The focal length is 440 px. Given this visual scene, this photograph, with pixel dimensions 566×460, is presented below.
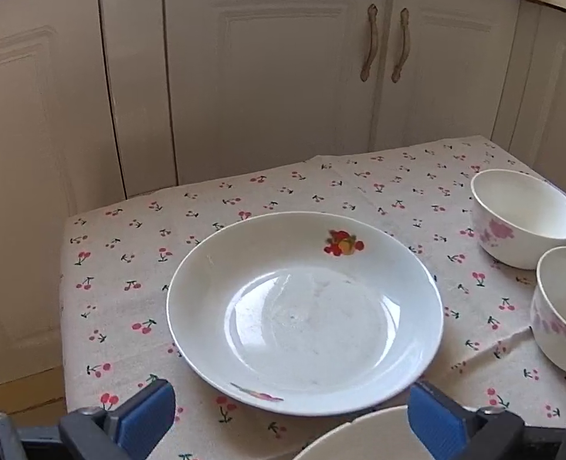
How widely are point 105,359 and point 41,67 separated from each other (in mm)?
439

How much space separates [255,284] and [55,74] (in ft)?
1.41

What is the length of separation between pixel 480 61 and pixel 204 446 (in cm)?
91.2

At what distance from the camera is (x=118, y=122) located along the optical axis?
0.60 m

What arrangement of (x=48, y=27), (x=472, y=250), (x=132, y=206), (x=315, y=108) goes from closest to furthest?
(x=472, y=250), (x=132, y=206), (x=48, y=27), (x=315, y=108)

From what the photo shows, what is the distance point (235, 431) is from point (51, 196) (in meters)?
0.53

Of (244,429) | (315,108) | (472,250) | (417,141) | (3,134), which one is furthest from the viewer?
(417,141)

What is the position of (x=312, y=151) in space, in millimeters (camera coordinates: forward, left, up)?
(787, -52, 143)

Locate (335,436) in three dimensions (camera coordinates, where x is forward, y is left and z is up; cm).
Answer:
(19.3, -2.5, -9.9)

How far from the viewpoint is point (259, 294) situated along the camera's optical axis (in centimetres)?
32.0

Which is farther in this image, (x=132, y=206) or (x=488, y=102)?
(x=488, y=102)

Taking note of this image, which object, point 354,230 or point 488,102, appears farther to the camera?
point 488,102

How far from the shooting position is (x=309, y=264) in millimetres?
345

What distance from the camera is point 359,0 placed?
0.65 meters

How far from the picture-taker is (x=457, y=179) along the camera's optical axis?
0.48 meters

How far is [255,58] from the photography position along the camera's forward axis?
0.64 m

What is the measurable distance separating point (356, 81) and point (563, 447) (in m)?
0.74

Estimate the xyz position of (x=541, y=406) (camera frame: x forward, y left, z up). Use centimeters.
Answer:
(23.5, -17.1, -11.2)

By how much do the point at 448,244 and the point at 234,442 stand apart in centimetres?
25.8

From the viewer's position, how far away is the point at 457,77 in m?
0.83

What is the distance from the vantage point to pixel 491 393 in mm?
248

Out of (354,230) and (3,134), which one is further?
(3,134)

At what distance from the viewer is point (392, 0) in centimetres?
66.8
